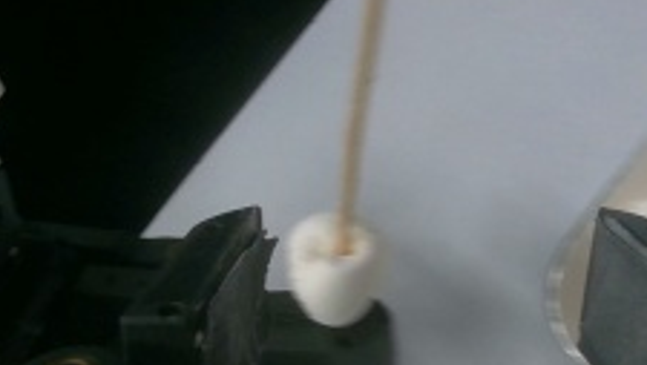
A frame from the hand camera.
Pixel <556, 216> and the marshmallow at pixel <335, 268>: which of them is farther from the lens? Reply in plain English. Of pixel <556, 216> and the marshmallow at pixel <335, 268>, the one sitting further away is pixel <556, 216>.
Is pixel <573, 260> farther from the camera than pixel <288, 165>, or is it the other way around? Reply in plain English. Between pixel <573, 260> and pixel <288, 165>, the more distant from the lens is pixel <288, 165>.
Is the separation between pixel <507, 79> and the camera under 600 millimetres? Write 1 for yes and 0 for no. 1
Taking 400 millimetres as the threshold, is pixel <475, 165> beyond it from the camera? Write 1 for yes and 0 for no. 0
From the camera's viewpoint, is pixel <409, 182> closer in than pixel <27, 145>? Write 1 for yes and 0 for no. 1
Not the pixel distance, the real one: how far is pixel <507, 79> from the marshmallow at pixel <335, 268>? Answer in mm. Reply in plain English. In the real scene, pixel <507, 79> and the marshmallow at pixel <335, 268> are separated by 169 millimetres, point to point.
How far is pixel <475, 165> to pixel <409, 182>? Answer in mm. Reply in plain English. Measured point to point, pixel <475, 165> and pixel <409, 182> are 36 millimetres apart.
